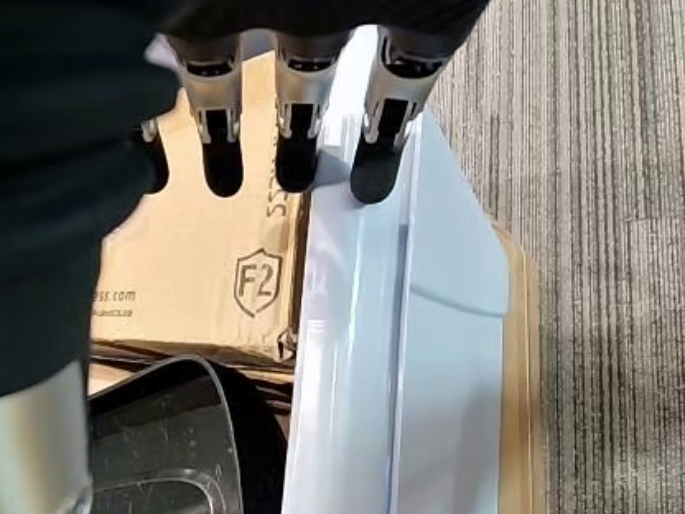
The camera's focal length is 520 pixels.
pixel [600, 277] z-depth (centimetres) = 62
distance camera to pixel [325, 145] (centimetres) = 16
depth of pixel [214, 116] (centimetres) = 14
